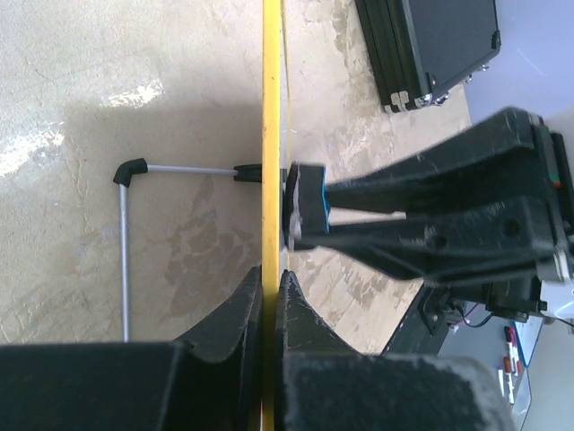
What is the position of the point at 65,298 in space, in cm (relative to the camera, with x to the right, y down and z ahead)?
(-14.8, 5.2, 22.5)

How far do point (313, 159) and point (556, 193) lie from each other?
247 millimetres

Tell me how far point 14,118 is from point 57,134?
22 millimetres

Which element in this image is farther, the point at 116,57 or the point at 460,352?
the point at 460,352

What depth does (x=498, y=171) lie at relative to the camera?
17.1 cm

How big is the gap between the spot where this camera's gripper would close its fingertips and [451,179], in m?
0.11

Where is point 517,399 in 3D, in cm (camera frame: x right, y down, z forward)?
(60.0, 48.3, 92.4)

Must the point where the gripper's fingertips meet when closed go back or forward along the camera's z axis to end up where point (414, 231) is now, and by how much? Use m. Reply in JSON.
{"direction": "forward", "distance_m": 0.028}

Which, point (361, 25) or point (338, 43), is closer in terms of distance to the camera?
point (338, 43)

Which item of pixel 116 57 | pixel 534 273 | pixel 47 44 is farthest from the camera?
pixel 116 57

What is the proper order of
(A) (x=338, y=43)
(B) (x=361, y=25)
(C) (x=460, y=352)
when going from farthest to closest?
1. (C) (x=460, y=352)
2. (B) (x=361, y=25)
3. (A) (x=338, y=43)

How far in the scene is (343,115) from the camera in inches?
15.96

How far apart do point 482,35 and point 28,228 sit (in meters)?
0.62

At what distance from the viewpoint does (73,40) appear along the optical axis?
0.729ft

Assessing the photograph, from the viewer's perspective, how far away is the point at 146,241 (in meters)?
0.26

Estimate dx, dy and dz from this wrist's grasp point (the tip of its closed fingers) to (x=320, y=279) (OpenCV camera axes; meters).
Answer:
(0.039, 0.044, 0.242)

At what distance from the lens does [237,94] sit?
306 mm

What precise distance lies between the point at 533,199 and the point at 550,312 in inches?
15.98

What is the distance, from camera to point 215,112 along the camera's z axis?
0.960ft

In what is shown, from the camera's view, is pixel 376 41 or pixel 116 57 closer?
pixel 116 57

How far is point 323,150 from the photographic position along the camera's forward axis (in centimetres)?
38.4

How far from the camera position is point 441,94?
44.1 centimetres

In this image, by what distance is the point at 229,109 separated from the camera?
301mm

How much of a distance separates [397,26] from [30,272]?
0.42m

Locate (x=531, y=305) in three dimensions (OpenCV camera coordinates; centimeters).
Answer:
(32.2, 11.8, 46.6)

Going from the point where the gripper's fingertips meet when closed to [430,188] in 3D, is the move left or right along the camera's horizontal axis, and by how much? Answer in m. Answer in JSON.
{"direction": "right", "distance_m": 0.086}

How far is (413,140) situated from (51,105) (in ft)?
1.47
